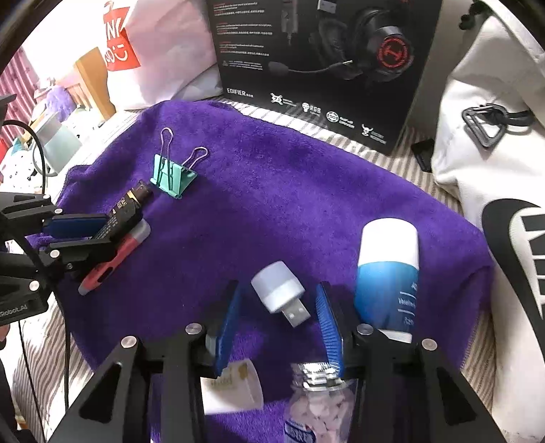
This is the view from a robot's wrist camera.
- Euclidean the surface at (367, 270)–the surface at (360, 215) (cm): 5.2
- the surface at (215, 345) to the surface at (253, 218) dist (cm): 9.7
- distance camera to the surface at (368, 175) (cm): 13.0
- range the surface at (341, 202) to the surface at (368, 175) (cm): 2.7
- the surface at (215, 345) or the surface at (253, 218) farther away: surface at (253, 218)
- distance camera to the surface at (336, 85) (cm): 15.8
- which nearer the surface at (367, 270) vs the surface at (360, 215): surface at (367, 270)
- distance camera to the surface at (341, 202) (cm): 14.7
